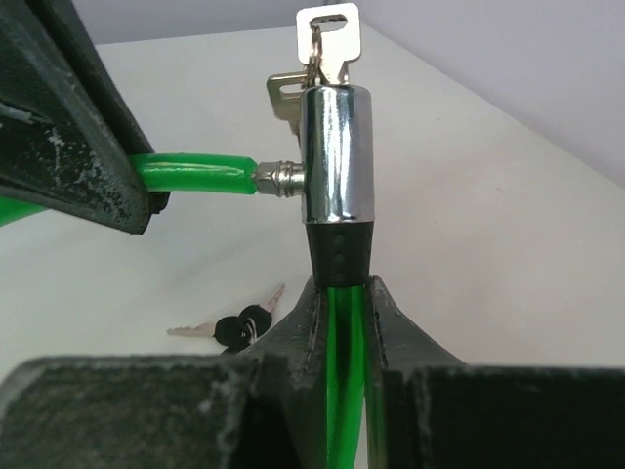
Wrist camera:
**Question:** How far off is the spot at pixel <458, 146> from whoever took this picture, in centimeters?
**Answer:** 51.2 cm, roughly.

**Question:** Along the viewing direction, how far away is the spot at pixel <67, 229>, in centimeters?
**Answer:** Looks like 33.8 cm.

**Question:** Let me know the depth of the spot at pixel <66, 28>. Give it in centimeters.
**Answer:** 12.4 cm, roughly.

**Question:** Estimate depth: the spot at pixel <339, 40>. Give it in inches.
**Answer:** About 4.6 in.

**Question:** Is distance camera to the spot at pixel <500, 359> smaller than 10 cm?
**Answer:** No.

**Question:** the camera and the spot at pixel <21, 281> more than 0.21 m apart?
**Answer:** Yes.

